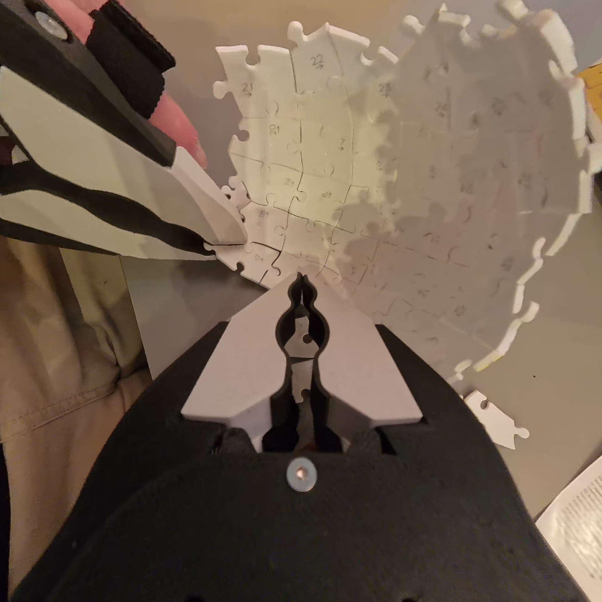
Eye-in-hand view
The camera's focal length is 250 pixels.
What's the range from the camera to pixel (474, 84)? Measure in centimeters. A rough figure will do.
around 8 cm
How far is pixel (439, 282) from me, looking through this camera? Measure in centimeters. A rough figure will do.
around 10 cm
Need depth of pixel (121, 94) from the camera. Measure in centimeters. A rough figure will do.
around 8 cm
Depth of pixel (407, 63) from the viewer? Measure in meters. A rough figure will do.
around 0.09 m
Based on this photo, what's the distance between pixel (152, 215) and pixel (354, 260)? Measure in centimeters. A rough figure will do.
around 10 cm
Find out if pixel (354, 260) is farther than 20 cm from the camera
no
